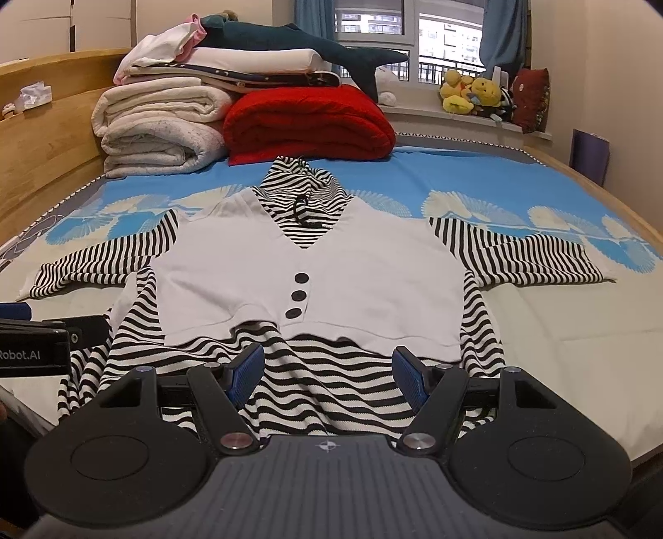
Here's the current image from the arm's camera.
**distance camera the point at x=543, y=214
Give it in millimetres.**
That's 669 mm.

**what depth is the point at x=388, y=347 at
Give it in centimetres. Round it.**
Around 34 cm.

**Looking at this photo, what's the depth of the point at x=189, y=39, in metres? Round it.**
I'd estimate 0.83 m.

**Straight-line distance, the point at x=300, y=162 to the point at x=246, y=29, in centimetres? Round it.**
Roughly 70 cm.

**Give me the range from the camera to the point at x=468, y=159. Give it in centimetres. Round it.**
It's roughly 107 cm from the lens.

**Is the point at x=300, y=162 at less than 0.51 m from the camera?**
No.

